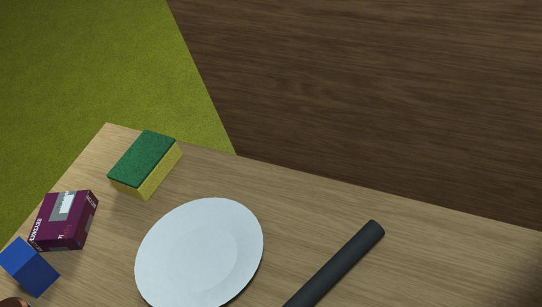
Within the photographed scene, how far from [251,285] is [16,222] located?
58.07 inches

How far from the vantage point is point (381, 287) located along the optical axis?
28.25 inches

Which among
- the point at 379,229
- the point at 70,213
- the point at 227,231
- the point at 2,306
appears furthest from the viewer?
the point at 70,213

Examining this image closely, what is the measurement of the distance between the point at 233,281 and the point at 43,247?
30.0 cm

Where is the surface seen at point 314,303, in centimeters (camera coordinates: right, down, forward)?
(5.0, 17.2, 71.2)

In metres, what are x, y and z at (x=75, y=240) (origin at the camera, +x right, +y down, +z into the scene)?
(-0.270, 0.120, 0.856)

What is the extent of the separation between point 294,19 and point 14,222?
1.40m

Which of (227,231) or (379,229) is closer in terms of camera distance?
(379,229)

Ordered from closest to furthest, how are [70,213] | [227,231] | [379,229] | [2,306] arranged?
1. [2,306]
2. [379,229]
3. [227,231]
4. [70,213]

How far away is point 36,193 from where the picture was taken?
206.7 cm

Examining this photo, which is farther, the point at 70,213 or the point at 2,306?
the point at 70,213

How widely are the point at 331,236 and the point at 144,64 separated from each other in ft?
5.77

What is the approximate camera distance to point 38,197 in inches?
80.74

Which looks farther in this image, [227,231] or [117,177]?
[117,177]

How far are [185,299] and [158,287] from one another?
0.04 m

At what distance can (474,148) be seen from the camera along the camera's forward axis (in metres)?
1.04

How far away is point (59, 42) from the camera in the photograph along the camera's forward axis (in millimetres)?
2645

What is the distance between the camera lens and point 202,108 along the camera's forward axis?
2.13m

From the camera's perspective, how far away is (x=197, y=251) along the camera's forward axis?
32.05 inches

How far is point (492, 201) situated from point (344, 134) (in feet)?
0.97

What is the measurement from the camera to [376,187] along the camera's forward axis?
49.87 inches

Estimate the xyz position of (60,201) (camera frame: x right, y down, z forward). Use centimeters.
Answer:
(-30.6, 7.0, 90.1)

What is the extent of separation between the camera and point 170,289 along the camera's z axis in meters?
0.78
